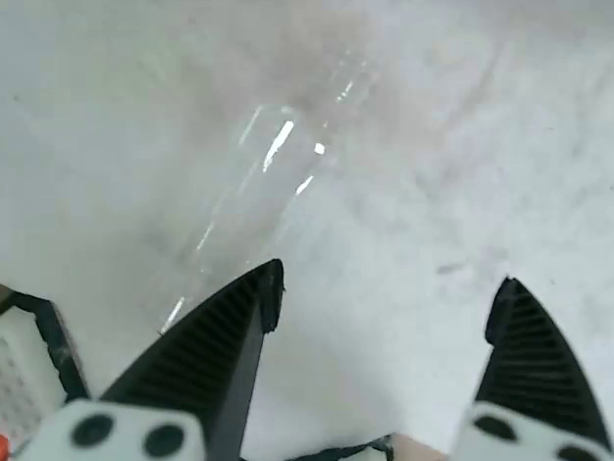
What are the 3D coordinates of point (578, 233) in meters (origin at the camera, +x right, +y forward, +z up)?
(0.103, 0.167, -0.001)

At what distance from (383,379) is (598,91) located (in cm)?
13.9

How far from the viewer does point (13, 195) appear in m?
0.170

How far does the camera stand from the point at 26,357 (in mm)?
185

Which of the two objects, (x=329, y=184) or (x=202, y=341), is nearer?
(x=202, y=341)

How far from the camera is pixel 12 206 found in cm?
17.2

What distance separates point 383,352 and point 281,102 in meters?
0.113

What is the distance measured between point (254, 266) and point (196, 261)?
23 mm

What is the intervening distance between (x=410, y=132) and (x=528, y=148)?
0.138ft

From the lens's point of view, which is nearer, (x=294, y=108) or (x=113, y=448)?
(x=113, y=448)

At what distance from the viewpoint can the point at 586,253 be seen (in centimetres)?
17.0

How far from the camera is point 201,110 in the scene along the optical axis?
0.504 ft

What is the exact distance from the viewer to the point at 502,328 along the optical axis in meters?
0.104

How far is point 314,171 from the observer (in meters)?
0.162

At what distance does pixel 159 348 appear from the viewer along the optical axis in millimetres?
96

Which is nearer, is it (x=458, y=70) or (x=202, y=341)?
(x=202, y=341)

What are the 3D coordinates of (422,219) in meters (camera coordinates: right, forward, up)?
(0.044, 0.168, 0.004)

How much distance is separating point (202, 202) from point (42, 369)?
0.103m

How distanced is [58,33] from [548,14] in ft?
0.518

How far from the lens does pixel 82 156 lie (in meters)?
0.162

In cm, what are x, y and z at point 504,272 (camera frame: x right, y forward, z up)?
(7.8, 17.5, -1.7)

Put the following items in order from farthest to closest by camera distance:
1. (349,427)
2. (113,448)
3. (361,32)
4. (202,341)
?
(349,427)
(361,32)
(202,341)
(113,448)

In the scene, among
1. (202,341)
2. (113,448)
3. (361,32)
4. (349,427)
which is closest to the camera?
(113,448)
